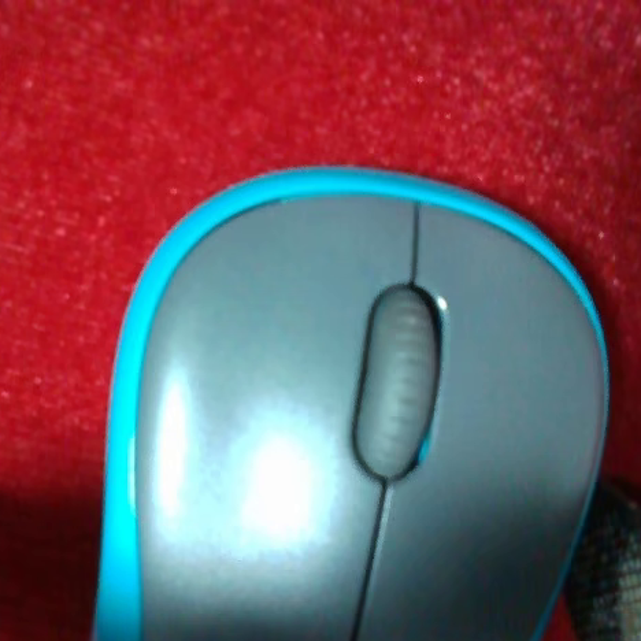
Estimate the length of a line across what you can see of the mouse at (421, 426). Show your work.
Physical size ~ 5.7 cm
Edges: (110, 403), (603, 440)
Apparent size = sqrt((603 - 110)**2 + (440 - 403)**2) = 494 px
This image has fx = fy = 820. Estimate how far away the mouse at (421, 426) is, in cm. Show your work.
Depth = focal length * physical size / apparent size = 820 * 5.7 / 494 = 9.5 cm
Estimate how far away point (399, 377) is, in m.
0.088
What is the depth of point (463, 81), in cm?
10.1
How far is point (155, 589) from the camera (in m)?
0.091
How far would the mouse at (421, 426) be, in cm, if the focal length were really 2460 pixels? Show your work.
Depth = focal length * physical size / apparent size = 2460 * 5.7 / 494 = 28.4 cm
